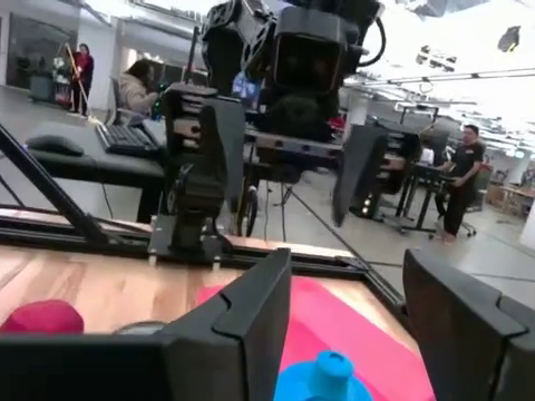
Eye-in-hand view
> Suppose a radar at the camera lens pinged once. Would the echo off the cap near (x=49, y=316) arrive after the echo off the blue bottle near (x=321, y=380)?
yes
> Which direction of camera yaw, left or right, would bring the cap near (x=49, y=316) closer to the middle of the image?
left
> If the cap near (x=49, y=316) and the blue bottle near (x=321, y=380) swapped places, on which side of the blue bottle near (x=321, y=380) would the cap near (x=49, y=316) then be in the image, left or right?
right
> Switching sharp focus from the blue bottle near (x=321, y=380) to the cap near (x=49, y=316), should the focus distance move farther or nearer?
farther
